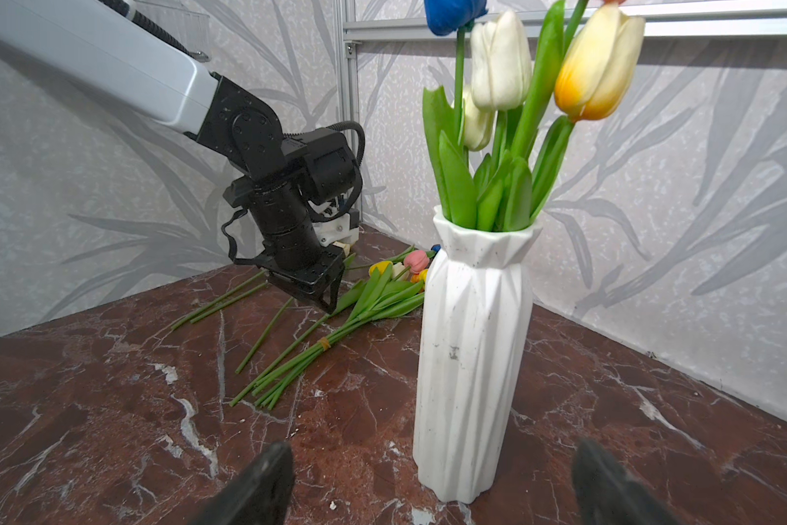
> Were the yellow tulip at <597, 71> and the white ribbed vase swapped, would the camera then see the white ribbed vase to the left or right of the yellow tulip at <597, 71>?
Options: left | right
right
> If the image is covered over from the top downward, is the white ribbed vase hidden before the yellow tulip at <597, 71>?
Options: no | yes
no
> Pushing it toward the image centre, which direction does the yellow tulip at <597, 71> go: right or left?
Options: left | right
left
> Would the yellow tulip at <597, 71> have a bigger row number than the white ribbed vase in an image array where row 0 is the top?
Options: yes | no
no
